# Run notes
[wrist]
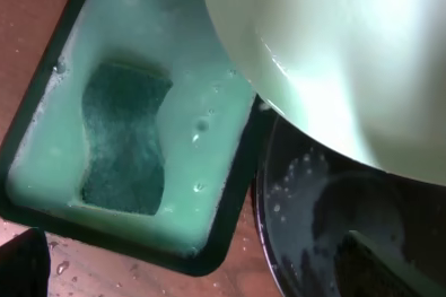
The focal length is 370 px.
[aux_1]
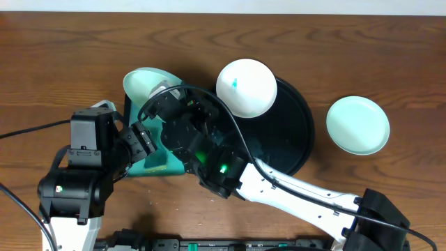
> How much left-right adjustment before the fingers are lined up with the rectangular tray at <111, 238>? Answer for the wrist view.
left by 2.6 inches
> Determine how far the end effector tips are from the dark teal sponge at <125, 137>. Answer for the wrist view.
8.6 inches
